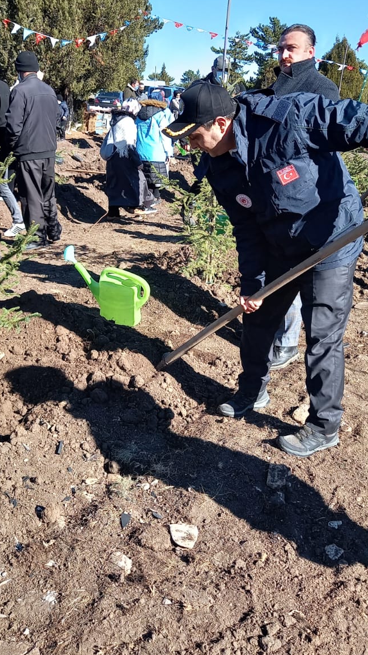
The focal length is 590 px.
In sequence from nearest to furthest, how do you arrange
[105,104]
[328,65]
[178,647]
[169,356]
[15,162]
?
[178,647] → [169,356] → [15,162] → [328,65] → [105,104]

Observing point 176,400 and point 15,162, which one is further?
point 15,162

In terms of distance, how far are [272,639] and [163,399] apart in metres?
1.61

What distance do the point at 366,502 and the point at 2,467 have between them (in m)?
1.76

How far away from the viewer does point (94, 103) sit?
883 inches

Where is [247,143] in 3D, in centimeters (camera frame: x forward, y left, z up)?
(268, -29, 84)

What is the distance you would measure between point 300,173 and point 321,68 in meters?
17.3

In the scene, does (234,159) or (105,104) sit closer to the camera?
(234,159)

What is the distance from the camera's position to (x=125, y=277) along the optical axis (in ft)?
13.2

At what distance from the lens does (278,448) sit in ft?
10.6

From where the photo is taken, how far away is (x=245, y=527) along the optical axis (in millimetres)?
2735

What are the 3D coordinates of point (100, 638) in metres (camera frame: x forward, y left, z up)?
(2.16, 0.30, -1.10)

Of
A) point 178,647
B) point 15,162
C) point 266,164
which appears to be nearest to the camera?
point 178,647

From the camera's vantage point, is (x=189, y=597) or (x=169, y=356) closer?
(x=189, y=597)

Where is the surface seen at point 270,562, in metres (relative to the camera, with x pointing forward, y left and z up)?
(2.56, -0.36, -0.97)

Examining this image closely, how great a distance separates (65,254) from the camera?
4063 millimetres

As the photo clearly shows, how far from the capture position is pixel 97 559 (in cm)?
252

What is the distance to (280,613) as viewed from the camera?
2332 mm

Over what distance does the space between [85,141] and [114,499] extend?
15317 millimetres

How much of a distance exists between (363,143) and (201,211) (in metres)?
2.83

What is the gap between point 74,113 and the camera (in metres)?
23.8

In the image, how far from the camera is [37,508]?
2770 millimetres

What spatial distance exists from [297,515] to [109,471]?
0.94 m
